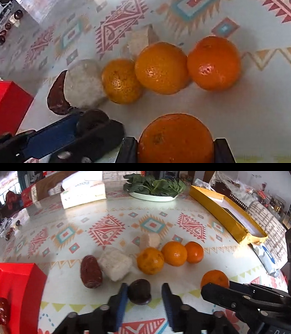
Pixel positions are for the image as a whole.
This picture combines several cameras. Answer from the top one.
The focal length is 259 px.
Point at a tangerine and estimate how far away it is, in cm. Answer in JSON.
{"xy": [175, 151], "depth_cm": 10.1}
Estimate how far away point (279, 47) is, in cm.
15.8
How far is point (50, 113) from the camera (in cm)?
24.4
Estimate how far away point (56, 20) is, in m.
0.405
